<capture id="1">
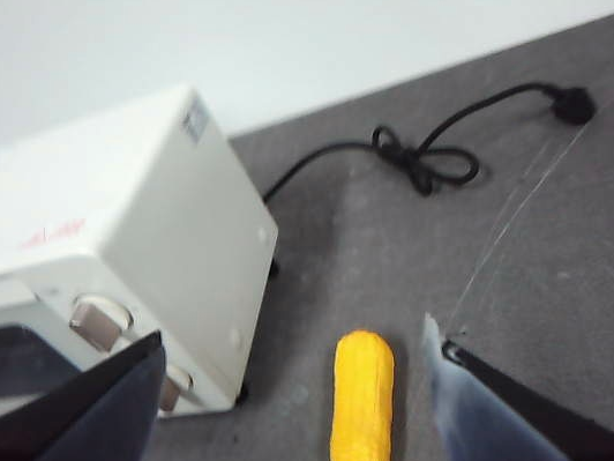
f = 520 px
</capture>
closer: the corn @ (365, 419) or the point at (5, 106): the corn @ (365, 419)
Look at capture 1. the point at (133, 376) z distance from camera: 10.5 centimeters
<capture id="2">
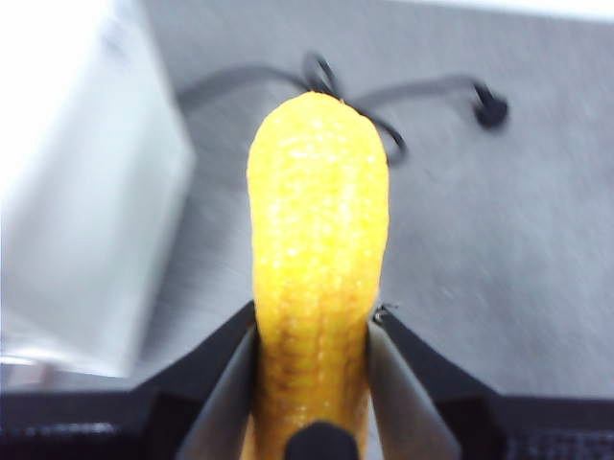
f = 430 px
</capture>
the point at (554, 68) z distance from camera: 54.1 centimeters
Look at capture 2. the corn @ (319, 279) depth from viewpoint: 10.2 centimeters
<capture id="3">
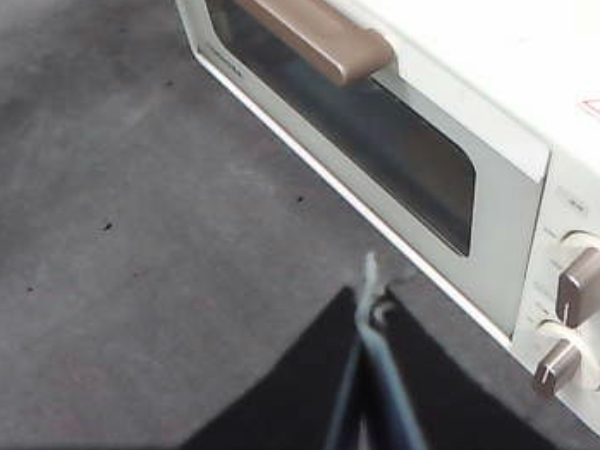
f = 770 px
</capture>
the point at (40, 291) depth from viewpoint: 48.8 centimeters
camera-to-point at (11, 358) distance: 46.6 centimeters
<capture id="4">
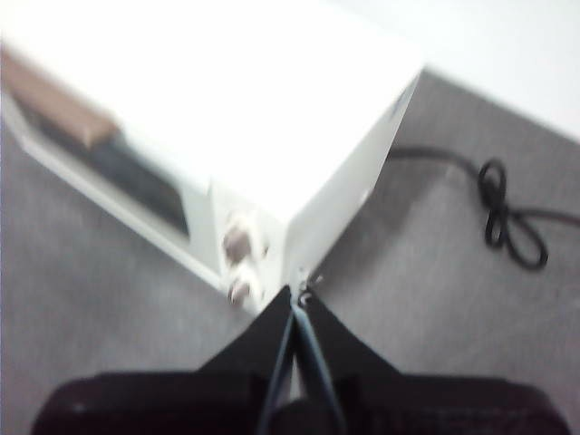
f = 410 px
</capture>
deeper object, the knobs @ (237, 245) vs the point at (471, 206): the point at (471, 206)
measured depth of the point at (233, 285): 33.7 centimeters
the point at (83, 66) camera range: 30.1 centimeters
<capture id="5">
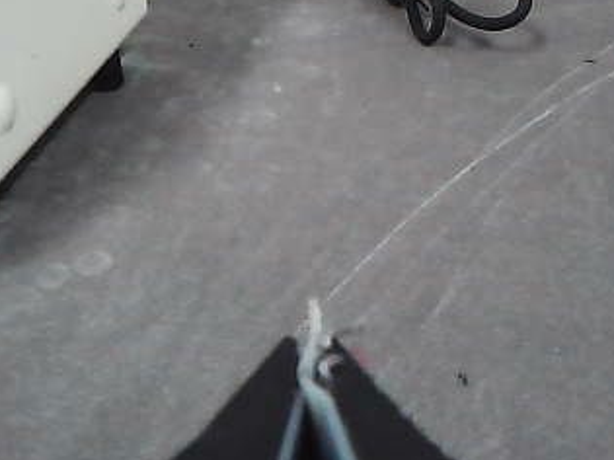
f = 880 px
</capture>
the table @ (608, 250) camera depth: 33.5 centimeters
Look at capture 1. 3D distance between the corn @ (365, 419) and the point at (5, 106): 78.6 centimeters
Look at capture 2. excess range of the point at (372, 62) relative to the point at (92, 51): 31.0 centimeters
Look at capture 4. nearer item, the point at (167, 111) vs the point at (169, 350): the point at (167, 111)
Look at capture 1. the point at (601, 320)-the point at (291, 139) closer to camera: the point at (601, 320)
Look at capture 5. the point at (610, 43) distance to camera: 48.2 centimeters
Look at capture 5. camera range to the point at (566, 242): 34.0 centimeters
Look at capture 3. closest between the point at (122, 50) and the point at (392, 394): the point at (392, 394)
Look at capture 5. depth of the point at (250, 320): 31.4 centimeters
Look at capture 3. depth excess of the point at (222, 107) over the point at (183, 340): 9.6 centimeters
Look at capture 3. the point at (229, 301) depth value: 46.8 centimeters
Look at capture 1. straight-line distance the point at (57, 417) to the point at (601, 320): 36.9 centimeters
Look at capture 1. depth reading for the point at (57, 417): 8.3 centimeters
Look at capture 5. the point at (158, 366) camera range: 29.7 centimeters
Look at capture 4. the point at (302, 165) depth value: 26.7 centimeters
